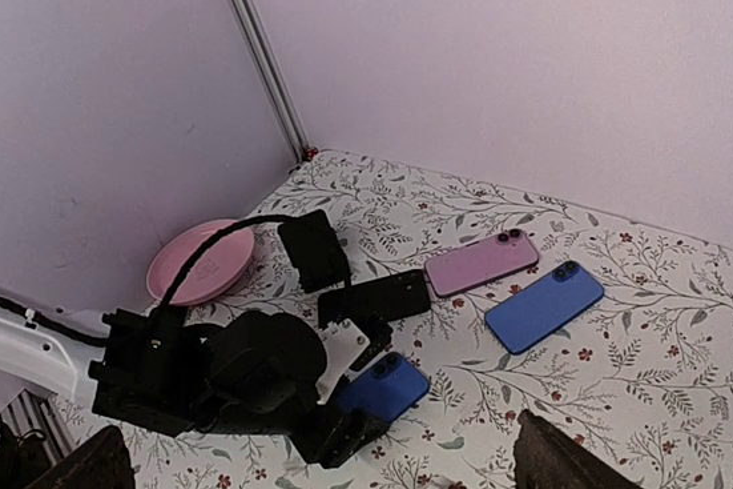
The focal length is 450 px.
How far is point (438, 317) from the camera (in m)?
0.534
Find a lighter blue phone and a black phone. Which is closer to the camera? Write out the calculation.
Lighter blue phone: at (526, 317), depth ≈ 48.1 cm
Black phone: at (399, 296), depth ≈ 57.1 cm
Compare the depths: 48.1 < 57.1
Closer to the camera: lighter blue phone
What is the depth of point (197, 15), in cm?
73.0
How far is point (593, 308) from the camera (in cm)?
45.9
